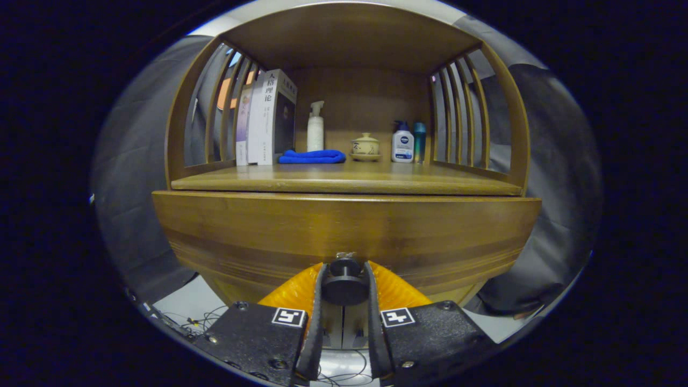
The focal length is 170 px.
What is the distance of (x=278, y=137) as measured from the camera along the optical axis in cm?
38.0

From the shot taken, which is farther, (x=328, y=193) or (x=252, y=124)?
(x=252, y=124)

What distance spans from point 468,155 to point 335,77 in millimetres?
532

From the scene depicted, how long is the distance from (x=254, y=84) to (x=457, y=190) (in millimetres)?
486

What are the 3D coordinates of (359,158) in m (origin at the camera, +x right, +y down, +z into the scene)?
(0.029, -0.118, 0.471)

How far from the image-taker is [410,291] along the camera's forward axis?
0.089m

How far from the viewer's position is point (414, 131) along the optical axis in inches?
19.67

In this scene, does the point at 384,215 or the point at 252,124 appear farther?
the point at 252,124

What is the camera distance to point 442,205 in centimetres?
12.8

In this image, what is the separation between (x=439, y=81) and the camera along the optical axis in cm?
36.8

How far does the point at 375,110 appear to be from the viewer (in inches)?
20.79

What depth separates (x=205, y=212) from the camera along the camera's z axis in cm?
13.5

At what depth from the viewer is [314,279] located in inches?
4.42

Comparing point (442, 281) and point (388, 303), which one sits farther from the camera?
point (442, 281)

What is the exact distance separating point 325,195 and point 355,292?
8.7 centimetres

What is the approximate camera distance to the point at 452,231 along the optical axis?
5.35 inches

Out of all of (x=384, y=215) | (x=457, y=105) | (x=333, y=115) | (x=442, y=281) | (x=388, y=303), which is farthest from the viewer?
(x=333, y=115)

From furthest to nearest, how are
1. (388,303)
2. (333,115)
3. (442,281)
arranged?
1. (333,115)
2. (442,281)
3. (388,303)

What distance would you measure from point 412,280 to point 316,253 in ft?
0.351

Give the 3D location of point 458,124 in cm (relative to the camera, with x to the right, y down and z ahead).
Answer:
(28.0, -20.9, 34.0)

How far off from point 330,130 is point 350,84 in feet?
0.726

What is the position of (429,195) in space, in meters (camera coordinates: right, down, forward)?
(0.069, 0.000, 0.137)

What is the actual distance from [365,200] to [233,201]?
0.381ft
